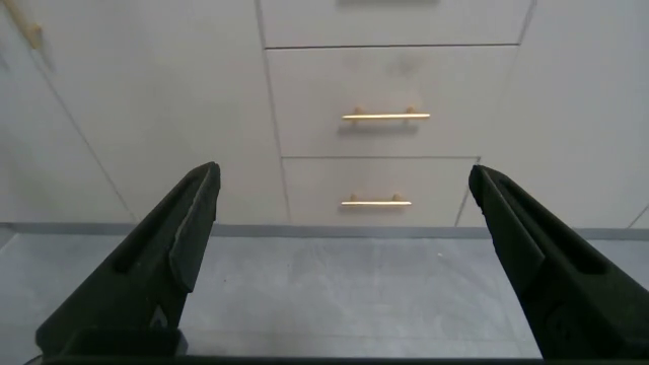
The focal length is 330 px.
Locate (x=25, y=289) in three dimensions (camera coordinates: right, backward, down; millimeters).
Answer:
(-748, -835, 272)

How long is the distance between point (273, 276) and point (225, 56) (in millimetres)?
528

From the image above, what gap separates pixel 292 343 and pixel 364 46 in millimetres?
601

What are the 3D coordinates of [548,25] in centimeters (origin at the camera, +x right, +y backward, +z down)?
(33.3, -48.7, -23.1)

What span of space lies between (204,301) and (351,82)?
0.605 meters

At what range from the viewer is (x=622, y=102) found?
1.863 feet

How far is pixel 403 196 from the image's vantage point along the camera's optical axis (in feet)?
2.388

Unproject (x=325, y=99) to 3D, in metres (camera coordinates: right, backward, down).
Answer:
(0.004, -0.584, -0.144)

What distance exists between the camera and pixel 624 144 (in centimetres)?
62.6

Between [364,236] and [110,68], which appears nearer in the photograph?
[110,68]

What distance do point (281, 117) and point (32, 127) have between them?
508 millimetres

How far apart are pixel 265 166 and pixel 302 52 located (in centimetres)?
25.8

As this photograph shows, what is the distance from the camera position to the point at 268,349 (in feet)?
2.302

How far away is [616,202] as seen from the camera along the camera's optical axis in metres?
0.734

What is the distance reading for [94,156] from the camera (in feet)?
2.320

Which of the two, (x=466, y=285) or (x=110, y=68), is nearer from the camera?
(x=110, y=68)

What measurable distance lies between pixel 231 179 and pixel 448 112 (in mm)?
461

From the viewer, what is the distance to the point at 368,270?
2.721ft

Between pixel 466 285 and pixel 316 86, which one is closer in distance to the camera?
pixel 316 86

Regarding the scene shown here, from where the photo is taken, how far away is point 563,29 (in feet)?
1.610

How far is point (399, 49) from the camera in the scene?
0.519 meters
